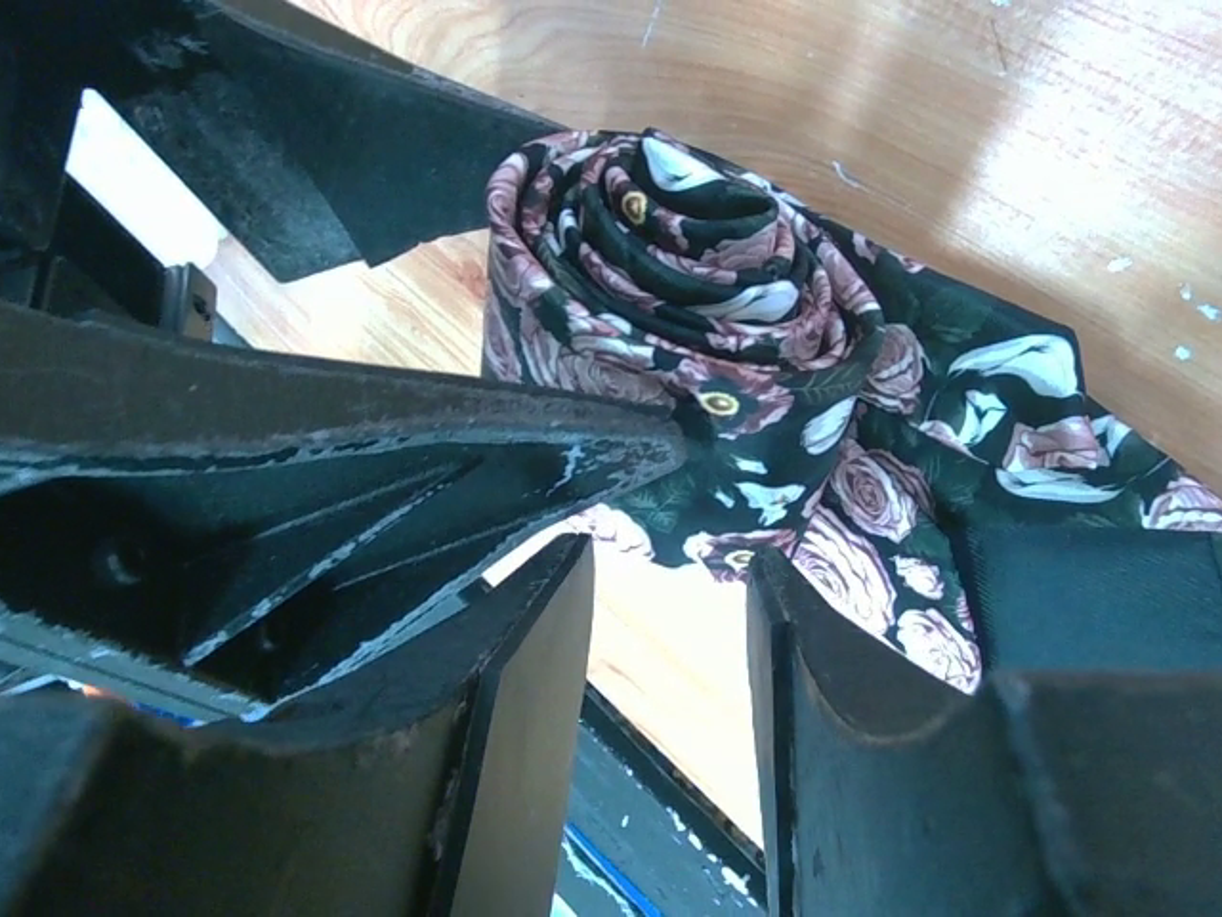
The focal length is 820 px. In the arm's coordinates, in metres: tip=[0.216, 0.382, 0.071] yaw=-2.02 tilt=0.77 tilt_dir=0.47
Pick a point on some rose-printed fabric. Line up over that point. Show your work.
Rose-printed fabric: at (888, 415)
Going straight down, the gripper lands at: (691, 535)
Error right in the image ≈ 0.020 m
Error up in the image ≈ 0.018 m
Image right, in the arm's axes = (cos(yaw), sin(yaw)) = (cos(-2.02), sin(-2.02)) = (-0.434, -0.901)
Image up, in the arm's axes = (-sin(yaw), cos(yaw)) = (0.901, -0.434)
Move = error right · image right + error up · image up = 0.020 · (-0.434, -0.901) + 0.018 · (0.901, -0.434) = (0.008, -0.026) m
Target = tip + move = (0.216, 0.382) + (0.008, -0.026) = (0.224, 0.356) m
Distance to move = √(0.008² + (-0.026)²) = 0.027 m
Lined up before the move (within 0.02 m)? 0.027 ≥ 0.02, so no
